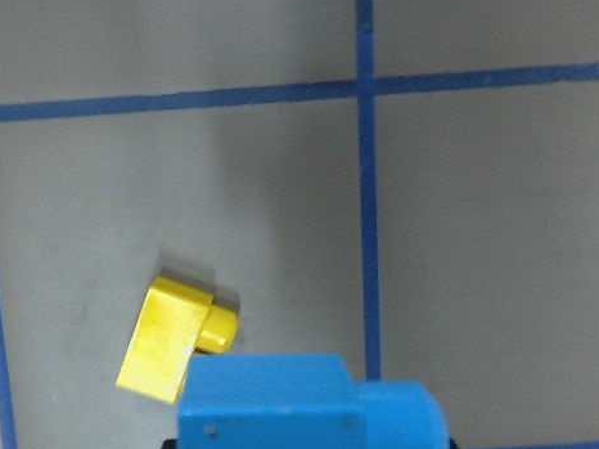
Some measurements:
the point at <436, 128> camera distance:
39 centimeters
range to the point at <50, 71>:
37 centimeters
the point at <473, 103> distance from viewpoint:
39 centimeters
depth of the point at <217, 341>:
37 centimeters
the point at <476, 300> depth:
40 centimeters
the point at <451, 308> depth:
40 centimeters
